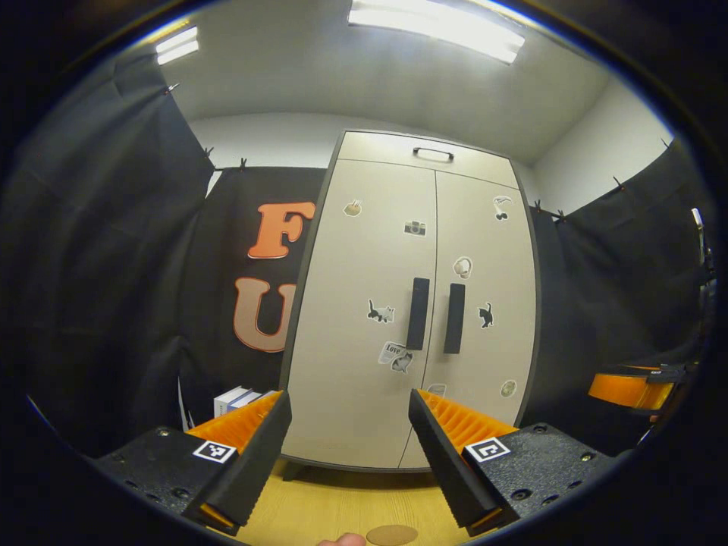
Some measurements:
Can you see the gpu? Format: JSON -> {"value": false}
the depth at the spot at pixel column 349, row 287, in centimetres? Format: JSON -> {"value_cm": 46.5}
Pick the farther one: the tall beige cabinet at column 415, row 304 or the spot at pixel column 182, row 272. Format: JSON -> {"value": "spot at pixel column 182, row 272"}
